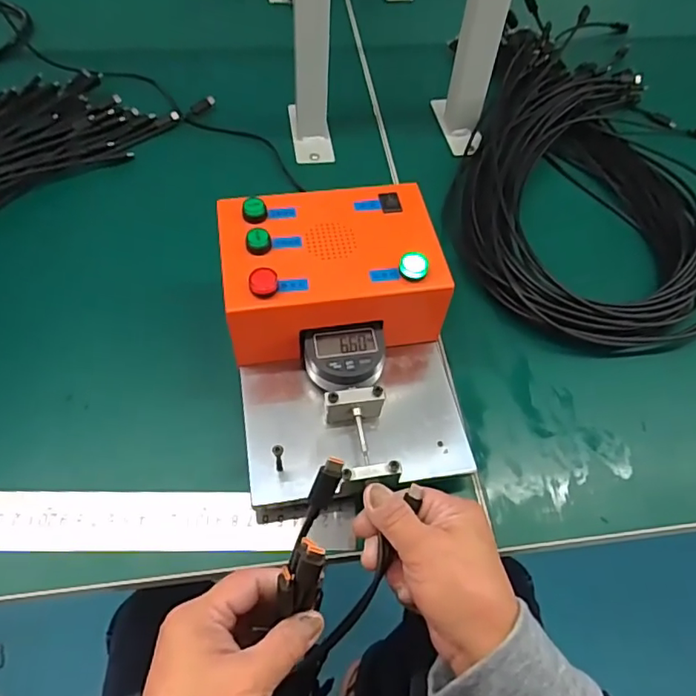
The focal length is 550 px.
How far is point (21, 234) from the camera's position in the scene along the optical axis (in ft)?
1.56

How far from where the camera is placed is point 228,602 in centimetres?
27.0

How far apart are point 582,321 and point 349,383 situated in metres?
0.20

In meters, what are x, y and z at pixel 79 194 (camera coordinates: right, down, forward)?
(-0.252, -0.145, 0.513)

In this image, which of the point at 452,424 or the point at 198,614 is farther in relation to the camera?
the point at 452,424

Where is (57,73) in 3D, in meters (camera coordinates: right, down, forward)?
(-0.319, -0.301, 0.599)

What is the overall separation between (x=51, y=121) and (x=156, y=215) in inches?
7.05

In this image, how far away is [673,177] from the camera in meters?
0.53

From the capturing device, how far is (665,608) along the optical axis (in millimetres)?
1263

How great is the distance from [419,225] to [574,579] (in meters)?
1.36

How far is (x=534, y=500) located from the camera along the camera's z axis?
37.6 centimetres

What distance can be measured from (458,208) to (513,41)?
272mm

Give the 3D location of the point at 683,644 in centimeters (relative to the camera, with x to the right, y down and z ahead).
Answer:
(75.9, 67.1, 123.6)

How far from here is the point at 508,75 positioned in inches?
24.12

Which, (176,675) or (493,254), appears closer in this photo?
(176,675)

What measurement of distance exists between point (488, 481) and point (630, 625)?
4.137ft

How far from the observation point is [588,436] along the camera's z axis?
40.3cm

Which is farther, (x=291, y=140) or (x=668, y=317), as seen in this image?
(x=291, y=140)

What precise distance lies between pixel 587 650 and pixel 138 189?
1521mm

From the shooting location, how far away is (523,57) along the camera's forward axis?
62.9 cm

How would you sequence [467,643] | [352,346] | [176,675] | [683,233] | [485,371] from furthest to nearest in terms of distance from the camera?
1. [683,233]
2. [485,371]
3. [352,346]
4. [467,643]
5. [176,675]

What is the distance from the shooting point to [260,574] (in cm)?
28.7

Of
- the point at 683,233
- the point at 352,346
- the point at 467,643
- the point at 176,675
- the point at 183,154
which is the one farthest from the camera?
the point at 183,154
